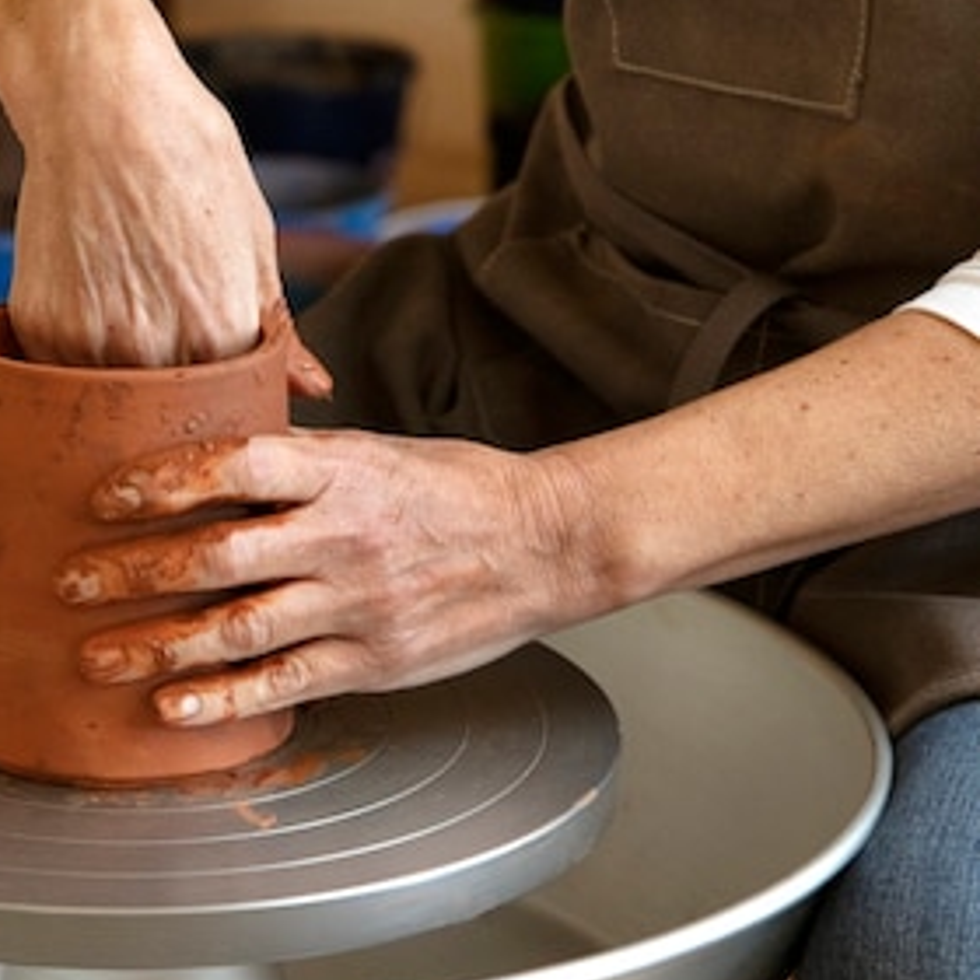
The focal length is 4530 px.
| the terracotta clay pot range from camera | 147 cm. |
